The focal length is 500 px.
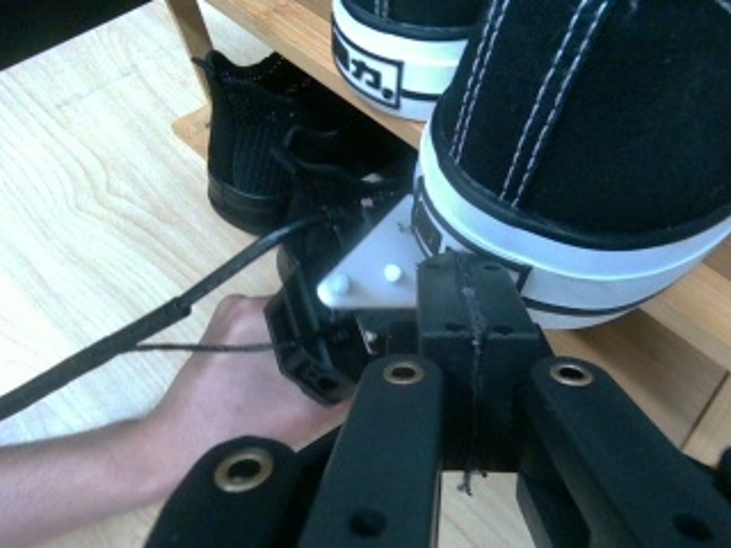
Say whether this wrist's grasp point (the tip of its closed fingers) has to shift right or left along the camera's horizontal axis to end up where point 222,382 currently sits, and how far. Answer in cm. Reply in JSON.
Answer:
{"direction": "left", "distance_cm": 8.8}

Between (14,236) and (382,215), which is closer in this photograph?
(382,215)

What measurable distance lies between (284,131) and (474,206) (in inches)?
8.47

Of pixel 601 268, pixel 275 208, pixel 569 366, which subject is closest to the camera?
pixel 569 366

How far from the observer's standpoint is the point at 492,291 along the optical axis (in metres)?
0.091

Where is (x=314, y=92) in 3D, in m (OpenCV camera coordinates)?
(-0.030, -0.109, 0.300)

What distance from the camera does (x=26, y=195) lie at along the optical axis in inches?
16.29

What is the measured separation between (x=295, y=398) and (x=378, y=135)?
0.159 meters

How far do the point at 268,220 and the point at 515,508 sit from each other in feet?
0.785

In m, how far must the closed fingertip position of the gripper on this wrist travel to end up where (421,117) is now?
0.080

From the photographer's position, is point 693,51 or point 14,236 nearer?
point 693,51

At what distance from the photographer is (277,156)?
0.782 ft

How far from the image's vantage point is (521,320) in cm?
8.1

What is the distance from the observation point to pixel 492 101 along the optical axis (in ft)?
0.369

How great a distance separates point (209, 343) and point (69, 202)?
23.4cm

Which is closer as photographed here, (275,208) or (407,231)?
(407,231)

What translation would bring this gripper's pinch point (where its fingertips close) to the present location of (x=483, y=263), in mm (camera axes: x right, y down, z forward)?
(8, -9, 1)

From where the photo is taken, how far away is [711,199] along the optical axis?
0.103m

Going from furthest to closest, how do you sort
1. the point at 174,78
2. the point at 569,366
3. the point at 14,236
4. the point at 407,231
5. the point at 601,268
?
the point at 174,78 > the point at 14,236 > the point at 407,231 > the point at 601,268 > the point at 569,366

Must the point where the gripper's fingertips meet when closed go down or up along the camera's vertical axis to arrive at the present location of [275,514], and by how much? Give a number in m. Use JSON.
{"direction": "down", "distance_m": 0.019}

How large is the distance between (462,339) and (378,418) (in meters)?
0.021

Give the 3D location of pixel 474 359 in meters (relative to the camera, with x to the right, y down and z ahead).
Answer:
(0.018, 0.014, 0.079)

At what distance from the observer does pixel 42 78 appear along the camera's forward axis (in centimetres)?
48.4

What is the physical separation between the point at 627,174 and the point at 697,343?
64mm

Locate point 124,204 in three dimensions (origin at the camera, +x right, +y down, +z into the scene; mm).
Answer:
(-187, -55, 405)

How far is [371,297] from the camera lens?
0.176 meters

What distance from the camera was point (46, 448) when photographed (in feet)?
0.777
